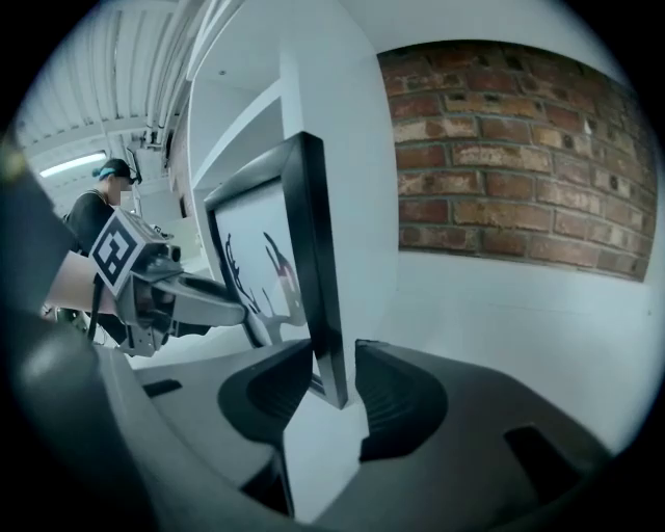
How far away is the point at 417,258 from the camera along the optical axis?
0.266 metres

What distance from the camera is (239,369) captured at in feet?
0.181

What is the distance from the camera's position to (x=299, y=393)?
8.2 centimetres

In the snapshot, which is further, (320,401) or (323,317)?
(320,401)

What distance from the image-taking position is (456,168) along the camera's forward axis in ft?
0.779

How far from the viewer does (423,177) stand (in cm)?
28.0

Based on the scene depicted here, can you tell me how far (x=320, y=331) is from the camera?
0.312 feet

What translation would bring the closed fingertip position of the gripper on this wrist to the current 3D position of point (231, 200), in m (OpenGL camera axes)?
(-0.076, 0.104, -0.006)

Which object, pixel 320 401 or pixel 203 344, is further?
pixel 203 344

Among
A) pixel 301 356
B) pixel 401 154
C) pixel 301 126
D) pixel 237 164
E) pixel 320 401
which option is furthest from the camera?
pixel 401 154

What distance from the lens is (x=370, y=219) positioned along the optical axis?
0.139 m

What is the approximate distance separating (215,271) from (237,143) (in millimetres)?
239

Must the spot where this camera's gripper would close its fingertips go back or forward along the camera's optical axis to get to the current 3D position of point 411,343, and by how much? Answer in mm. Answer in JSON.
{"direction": "forward", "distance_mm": 72}

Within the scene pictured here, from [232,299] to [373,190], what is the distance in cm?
18.9

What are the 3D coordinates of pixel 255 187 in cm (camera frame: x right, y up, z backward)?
(-5.3, 5.1, -9.7)

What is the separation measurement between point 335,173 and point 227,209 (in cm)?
9.7

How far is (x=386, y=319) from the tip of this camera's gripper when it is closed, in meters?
0.157

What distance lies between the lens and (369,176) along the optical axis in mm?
132

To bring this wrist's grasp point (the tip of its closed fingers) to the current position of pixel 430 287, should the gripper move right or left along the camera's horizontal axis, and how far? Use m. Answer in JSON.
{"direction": "right", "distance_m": 0.194}

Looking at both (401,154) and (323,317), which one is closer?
(323,317)

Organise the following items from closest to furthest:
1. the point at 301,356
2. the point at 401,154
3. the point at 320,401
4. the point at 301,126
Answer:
the point at 301,126, the point at 301,356, the point at 320,401, the point at 401,154

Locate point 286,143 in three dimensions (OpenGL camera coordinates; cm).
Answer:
(-2.4, 6.2, -7.0)

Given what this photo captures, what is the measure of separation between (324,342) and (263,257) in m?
0.074

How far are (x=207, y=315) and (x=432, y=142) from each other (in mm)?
459

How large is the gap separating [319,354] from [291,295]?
47mm

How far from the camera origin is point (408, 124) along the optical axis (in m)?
0.251

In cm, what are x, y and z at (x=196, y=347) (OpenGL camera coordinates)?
(-22.0, -14.1, -19.0)
